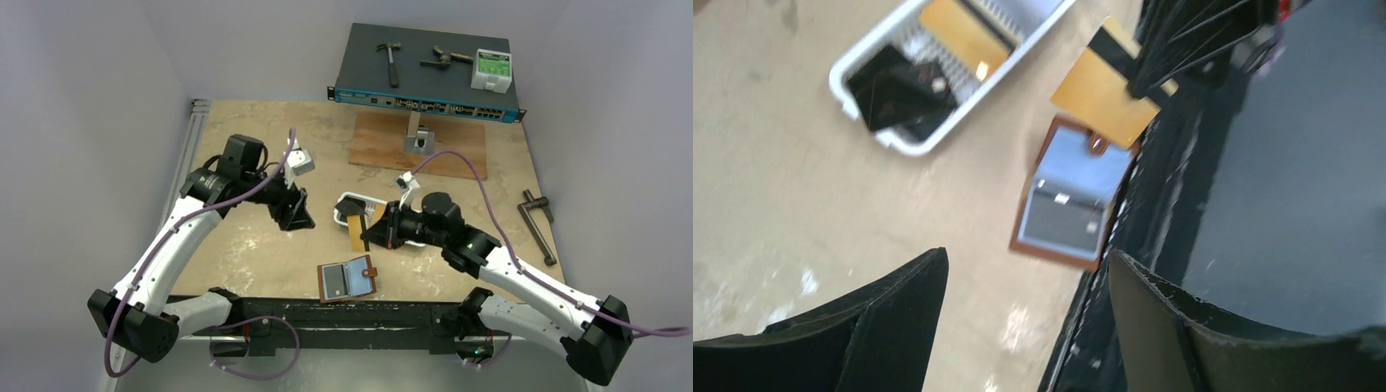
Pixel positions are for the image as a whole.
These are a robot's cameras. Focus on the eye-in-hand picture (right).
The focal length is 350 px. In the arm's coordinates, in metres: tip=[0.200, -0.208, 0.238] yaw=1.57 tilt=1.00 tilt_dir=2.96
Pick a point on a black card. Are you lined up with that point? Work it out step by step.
Black card: pixel (898, 85)
Where the gripper would land if lowered vertically: (975, 248)
Offset right in the picture ≈ -0.078 m
Offset up in the picture ≈ 0.147 m
Picture right, in the arm's axes = (cos(yaw), sin(yaw)) = (cos(1.57), sin(1.57)) = (0.001, 1.000)
Picture up, in the arm's axes = (-sin(yaw), cos(yaw)) = (-1.000, 0.001)
Move = offset right * picture right + offset up * picture up = -0.078 * (0.001, 1.000) + 0.147 * (-1.000, 0.001) = (-0.147, -0.078) m
New position = tip + move = (0.200, -0.208) + (-0.147, -0.078) = (0.053, -0.286) m
Length of the move = sqrt((-0.147)^2 + (-0.078)^2) = 0.166 m
Lined up (within 0.02 m)? 0.166 >= 0.02, so no
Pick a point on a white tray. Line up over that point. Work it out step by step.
White tray: pixel (838, 75)
Where the gripper would land if lowered vertically: (975, 248)
Offset right in the picture ≈ -0.125 m
Offset up in the picture ≈ 0.147 m
Picture right, in the arm's axes = (cos(yaw), sin(yaw)) = (cos(1.57), sin(1.57)) = (0.001, 1.000)
Picture up, in the arm's axes = (-sin(yaw), cos(yaw)) = (-1.000, 0.001)
Move = offset right * picture right + offset up * picture up = -0.125 * (0.001, 1.000) + 0.147 * (-1.000, 0.001) = (-0.147, -0.125) m
New position = tip + move = (0.200, -0.208) + (-0.147, -0.125) = (0.053, -0.333) m
Length of the move = sqrt((-0.147)^2 + (-0.125)^2) = 0.193 m
Already lined up (within 0.02 m)? 0.193 >= 0.02, so no
